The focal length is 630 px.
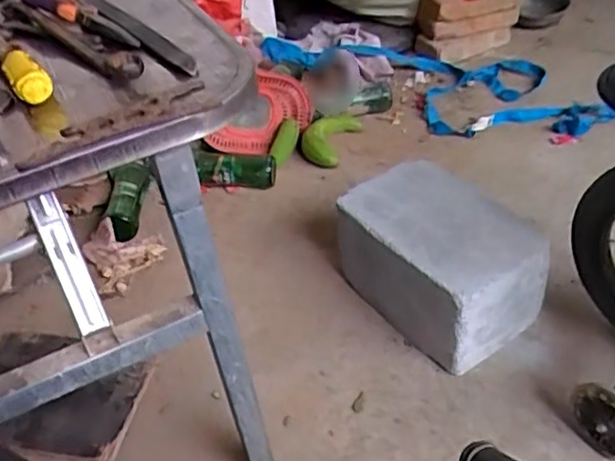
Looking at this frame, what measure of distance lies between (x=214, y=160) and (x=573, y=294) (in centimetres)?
75.1

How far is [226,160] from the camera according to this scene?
4.454 ft

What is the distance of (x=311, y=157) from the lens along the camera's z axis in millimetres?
1396

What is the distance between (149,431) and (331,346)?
0.32m

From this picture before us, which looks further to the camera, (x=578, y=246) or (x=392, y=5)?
(x=392, y=5)

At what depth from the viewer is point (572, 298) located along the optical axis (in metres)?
1.09

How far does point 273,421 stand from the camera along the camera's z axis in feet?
3.22

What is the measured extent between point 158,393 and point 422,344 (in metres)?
0.45

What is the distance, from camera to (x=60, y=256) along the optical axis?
24.72 inches

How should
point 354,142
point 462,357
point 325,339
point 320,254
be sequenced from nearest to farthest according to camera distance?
point 462,357, point 325,339, point 320,254, point 354,142

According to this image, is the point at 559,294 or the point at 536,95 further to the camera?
the point at 536,95

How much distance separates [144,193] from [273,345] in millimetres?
495

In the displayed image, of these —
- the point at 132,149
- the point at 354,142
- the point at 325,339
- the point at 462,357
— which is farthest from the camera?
the point at 354,142

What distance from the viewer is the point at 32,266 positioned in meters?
1.20

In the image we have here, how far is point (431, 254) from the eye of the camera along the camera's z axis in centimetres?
92.4

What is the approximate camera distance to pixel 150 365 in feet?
3.49

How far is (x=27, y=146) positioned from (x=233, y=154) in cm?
84.0

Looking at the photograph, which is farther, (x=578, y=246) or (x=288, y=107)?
(x=288, y=107)

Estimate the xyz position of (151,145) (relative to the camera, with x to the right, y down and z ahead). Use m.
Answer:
(-0.131, -0.072, 0.536)

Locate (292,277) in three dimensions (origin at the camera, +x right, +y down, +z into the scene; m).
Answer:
(-0.029, 0.091, 1.214)

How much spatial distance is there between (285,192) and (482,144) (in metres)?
0.43

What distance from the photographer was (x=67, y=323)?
1.20 metres

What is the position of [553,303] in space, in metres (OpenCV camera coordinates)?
(0.426, 0.126, 1.096)
